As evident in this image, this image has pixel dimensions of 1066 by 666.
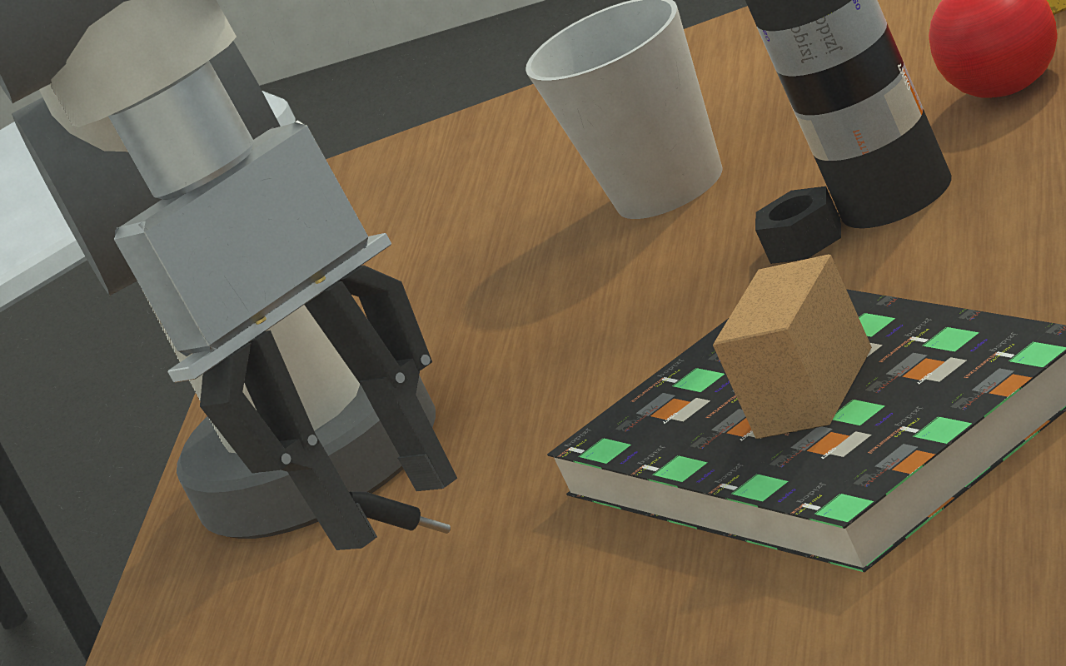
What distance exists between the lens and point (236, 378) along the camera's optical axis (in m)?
1.658

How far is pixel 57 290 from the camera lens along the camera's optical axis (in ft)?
16.386

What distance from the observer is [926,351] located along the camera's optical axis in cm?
179.7

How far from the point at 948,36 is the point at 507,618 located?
1.462ft

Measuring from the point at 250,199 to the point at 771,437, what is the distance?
10.81 inches

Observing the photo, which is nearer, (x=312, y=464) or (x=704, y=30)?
(x=312, y=464)

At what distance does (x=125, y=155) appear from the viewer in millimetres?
1909

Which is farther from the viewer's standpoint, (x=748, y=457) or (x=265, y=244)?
(x=748, y=457)

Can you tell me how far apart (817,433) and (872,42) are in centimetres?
27.6

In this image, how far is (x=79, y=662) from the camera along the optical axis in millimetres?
3988

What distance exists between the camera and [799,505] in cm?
171.7

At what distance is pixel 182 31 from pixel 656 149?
0.531 m

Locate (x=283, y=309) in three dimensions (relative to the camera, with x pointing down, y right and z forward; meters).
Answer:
(-0.010, -0.105, 1.677)

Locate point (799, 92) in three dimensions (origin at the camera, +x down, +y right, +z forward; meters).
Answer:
(-0.119, 0.132, 1.981)

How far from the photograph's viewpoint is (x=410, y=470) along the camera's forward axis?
172.2cm

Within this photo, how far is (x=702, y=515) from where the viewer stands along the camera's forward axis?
1785 millimetres

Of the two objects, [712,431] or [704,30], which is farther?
[704,30]
